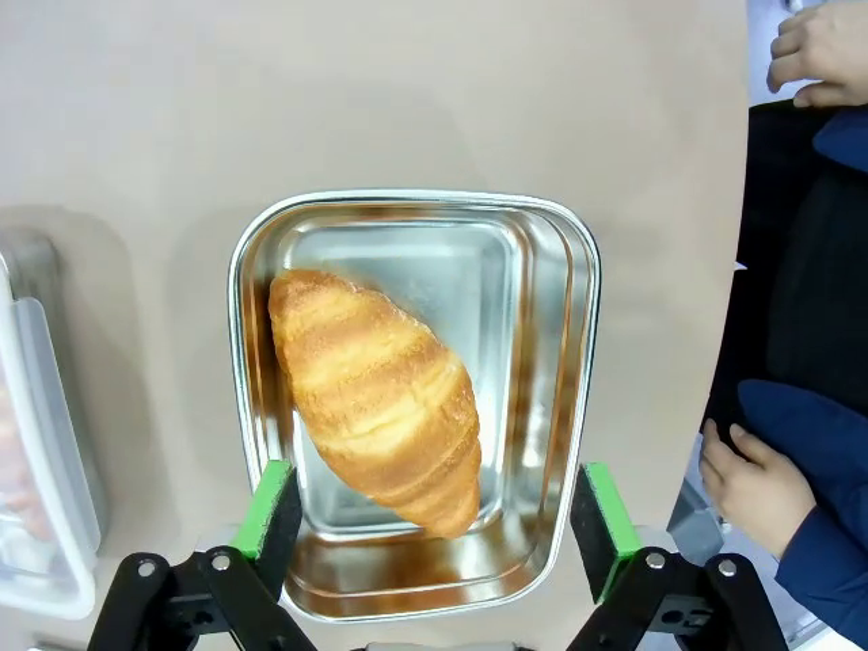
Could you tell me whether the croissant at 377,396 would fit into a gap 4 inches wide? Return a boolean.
True
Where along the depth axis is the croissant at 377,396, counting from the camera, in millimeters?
It's roughly 175 millimeters from the lens.
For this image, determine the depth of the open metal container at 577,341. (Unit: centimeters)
It's about 18.5 centimeters away.
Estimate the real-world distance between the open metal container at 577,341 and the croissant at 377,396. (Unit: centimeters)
They're about 7.9 centimeters apart.
